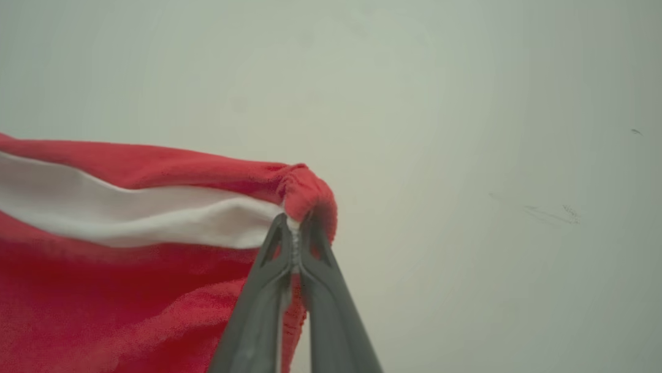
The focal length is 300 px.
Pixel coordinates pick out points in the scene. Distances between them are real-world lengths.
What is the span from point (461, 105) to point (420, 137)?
7.1cm

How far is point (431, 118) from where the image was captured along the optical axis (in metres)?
0.458

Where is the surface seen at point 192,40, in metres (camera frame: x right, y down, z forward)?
(-0.242, -0.255, 0.529)

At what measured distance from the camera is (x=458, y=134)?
1.468 feet

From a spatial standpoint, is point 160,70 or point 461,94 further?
point 160,70

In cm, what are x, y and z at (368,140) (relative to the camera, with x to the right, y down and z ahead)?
(5.8, -7.0, 48.0)

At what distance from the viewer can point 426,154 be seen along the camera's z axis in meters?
0.451

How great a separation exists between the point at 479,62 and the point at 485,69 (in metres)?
0.014

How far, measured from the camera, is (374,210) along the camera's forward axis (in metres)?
0.462

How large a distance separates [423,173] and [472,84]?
5.65 inches

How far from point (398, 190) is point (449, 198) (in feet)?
0.240

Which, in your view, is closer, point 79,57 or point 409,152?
point 409,152

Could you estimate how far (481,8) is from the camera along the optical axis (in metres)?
0.474

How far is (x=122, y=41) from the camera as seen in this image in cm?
52.3

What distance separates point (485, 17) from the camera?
471mm

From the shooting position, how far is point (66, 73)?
515 millimetres

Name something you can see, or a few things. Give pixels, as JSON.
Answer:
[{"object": "garment", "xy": [68, 301]}]

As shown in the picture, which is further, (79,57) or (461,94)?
(79,57)
